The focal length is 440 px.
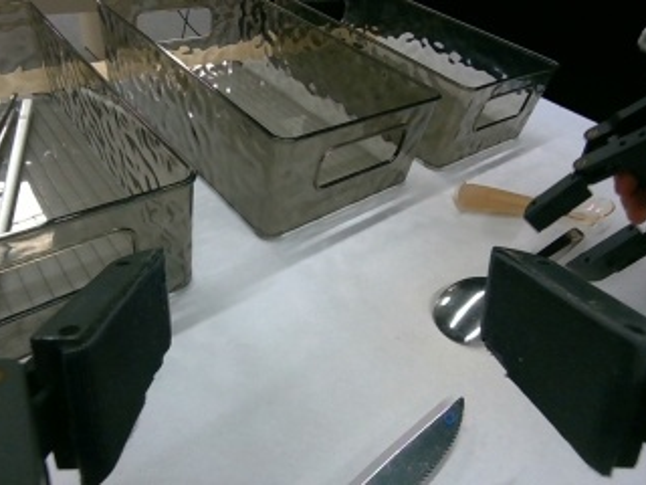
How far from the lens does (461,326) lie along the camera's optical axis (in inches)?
10.31

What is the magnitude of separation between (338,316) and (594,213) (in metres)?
0.263

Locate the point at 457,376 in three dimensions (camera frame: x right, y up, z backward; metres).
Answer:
(0.072, -0.072, -0.240)

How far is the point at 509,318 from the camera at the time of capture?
9.2 cm

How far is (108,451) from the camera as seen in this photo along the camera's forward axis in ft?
0.219

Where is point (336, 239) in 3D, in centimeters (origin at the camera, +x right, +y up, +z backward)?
(0.8, 0.2, -30.3)

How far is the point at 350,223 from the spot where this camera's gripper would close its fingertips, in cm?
20.6

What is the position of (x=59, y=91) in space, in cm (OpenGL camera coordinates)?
(-21.1, 12.1, -33.6)

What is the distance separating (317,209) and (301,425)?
0.146m

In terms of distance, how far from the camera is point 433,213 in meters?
0.347

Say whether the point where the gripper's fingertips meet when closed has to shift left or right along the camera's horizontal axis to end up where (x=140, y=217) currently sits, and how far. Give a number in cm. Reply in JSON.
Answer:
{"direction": "left", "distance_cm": 8.3}

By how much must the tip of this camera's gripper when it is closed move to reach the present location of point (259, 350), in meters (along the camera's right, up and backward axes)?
(-0.035, -0.049, -0.113)

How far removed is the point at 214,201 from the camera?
0.307 meters

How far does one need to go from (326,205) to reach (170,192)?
13.3 cm

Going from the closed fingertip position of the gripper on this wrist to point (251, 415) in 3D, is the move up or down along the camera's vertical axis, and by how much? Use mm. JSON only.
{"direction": "down", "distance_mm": 72}

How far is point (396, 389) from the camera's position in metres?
0.227

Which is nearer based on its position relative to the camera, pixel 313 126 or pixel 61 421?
pixel 61 421

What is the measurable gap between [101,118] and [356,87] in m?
0.206

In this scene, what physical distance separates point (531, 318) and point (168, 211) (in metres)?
0.163

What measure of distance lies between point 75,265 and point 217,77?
280 mm

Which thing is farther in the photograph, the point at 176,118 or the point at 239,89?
the point at 239,89

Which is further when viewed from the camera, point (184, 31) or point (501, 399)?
point (184, 31)

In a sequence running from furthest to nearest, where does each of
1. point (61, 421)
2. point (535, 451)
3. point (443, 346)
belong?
point (443, 346)
point (535, 451)
point (61, 421)

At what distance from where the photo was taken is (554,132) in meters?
0.504

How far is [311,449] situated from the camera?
0.642ft

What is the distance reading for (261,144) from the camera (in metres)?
0.248

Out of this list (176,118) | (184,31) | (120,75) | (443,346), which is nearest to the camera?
(443,346)
